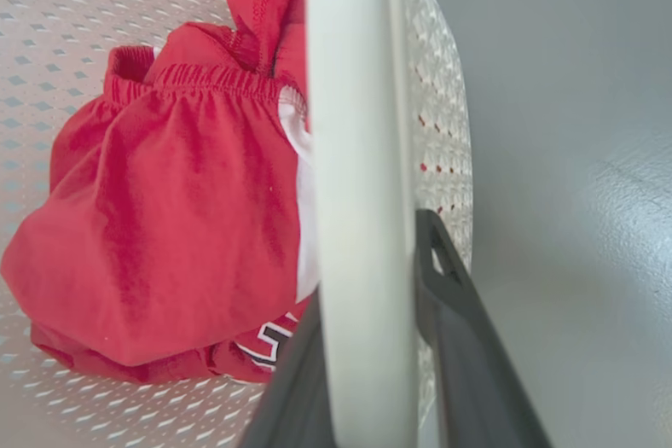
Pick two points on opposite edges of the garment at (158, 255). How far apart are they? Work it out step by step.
Actual size ~ 17.8 cm
Opposite edges: (148, 47), (164, 380)
Size in pixels = sqrt((164 - 148)**2 + (380 - 47)**2) = 333 px
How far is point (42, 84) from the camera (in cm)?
22.6
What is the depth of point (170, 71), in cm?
18.0
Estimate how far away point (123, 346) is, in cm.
15.5
